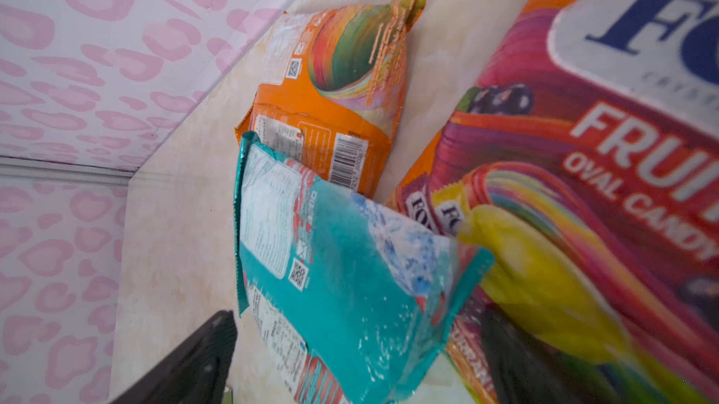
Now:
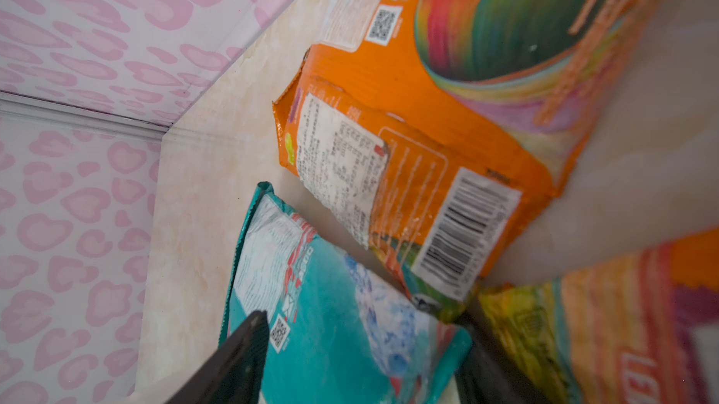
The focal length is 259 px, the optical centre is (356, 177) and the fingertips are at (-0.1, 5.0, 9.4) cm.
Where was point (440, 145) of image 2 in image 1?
[326, 124]
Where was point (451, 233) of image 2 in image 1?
[339, 169]
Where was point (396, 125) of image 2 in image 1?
[305, 119]
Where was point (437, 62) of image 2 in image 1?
[319, 83]
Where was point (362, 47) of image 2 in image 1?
[284, 81]
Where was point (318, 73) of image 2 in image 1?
[262, 101]
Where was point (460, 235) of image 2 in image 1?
[343, 169]
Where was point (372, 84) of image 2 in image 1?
[291, 100]
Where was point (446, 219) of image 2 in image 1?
[335, 162]
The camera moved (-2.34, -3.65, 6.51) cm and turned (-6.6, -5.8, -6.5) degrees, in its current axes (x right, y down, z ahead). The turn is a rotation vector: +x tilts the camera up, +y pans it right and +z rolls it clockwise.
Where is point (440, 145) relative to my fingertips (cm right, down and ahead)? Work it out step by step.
In image 1: (326, 124)
Lens distortion: small
With the camera's turn undone = (326, 124) rotated by (6.6, 5.8, 6.5) degrees = (360, 91)
Disparity in x = 360 - 440 = -80 px
Pixels from centre = 360 - 356 = 4 px
Depth = (focal length × move right - pixels from centre × move ahead) / disparity = (259 × (-2.34) - 4 × 6.51) / (-80) = (-606.06 - 26.04) / (-80) = -632.1 / (-80) = 7.9 cm
Right of the camera = (x - centre x) × depth / focal length = (440 - 356) × 7.9 / 259 = 2.6 cm
Down from the camera = (y - centre y) × depth / focal length = (145 - 177) × 7.9 / 259 = -1.0 cm
From the fingertips = (right, down, depth) - fingertips = (2.6, -1.0, 7.9) - (-0.1, 5.0, 9.4) = (2.7, -6.0, -1.5) cm
Would closing now pinch that exact spot? no
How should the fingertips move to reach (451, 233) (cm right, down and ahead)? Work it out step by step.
In image 1: (339, 169)
Lens distortion: small
With the camera's turn undone = (339, 169) rotated by (6.6, 5.8, 6.5) degrees = (368, 139)
Disparity in y = 139 - 233 = -94 px
Pixels from centre = 139 - 177 = -38 px
Depth = (focal length × move down - pixels from centre × move ahead) / disparity = (259 × (-3.65) - (-38) × 6.51) / (-94) = (-945.35 - (-247.38)) / (-94) = -697.97 / (-94) = 7.4 cm
Right of the camera = (x - centre x) × depth / focal length = (451 - 356) × 7.4 / 259 = 2.7 cm
Down from the camera = (y - centre y) × depth / focal length = (233 - 177) × 7.4 / 259 = 1.6 cm
From the fingertips = (right, down, depth) - fingertips = (2.7, 1.6, 7.4) - (-0.1, 5.0, 9.4) = (2.8, -3.4, -2.0) cm
Would closing now pinch that exact spot? no
